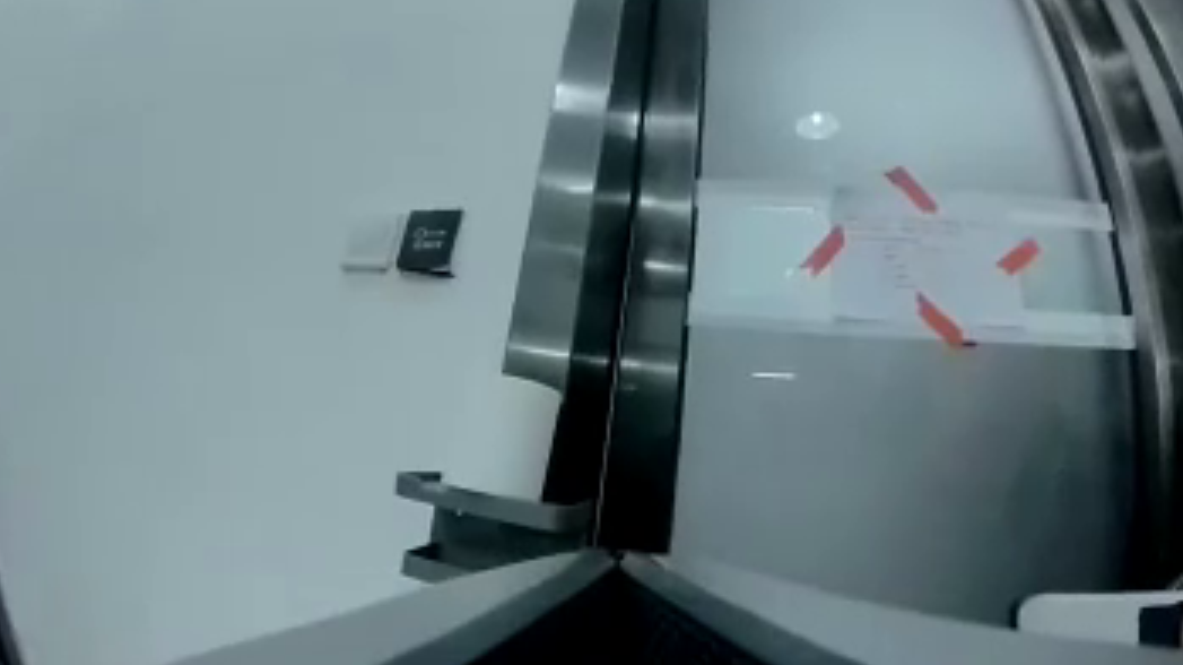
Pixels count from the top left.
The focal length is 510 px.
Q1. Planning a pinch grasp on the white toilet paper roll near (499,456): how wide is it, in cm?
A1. 7.9

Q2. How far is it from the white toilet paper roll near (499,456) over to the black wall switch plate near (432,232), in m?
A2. 0.357

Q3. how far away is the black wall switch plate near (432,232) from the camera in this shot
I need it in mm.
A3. 667

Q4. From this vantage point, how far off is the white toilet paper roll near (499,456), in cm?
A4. 43.3

